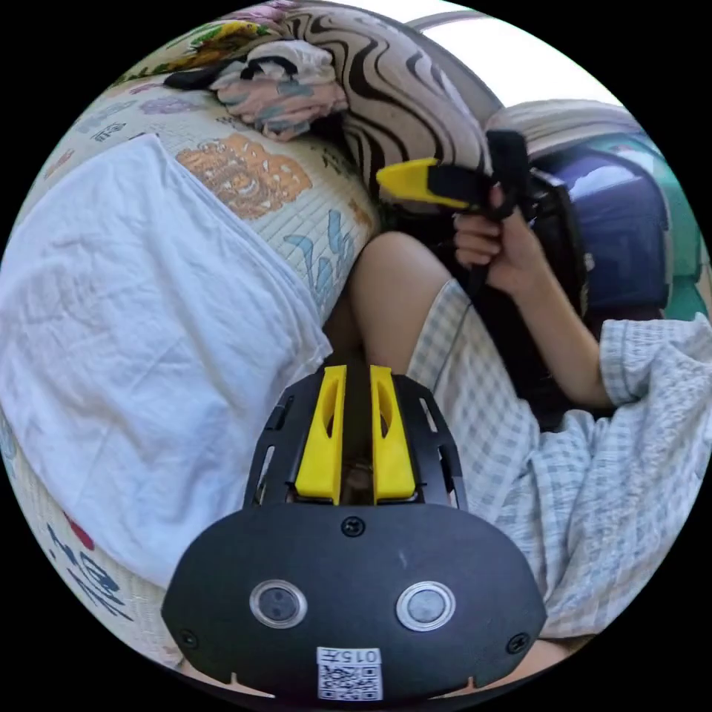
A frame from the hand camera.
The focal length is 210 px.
Which sits further from the lens, the spot at pixel (321, 268) or the spot at pixel (220, 241)? The spot at pixel (321, 268)
Depth estimate for the spot at pixel (423, 285), please. No need to be exact. Approximately 225 millimetres
How far is the spot at pixel (389, 297) to the spot at pixel (296, 258)? No need to be exact. Approximately 112 millimetres
The spot at pixel (296, 258) — depth? No need to be exact. Approximately 179 millimetres
Is the spot at pixel (389, 297) nearer the camera than the spot at pixel (433, 487), or is it the reverse? The spot at pixel (433, 487)
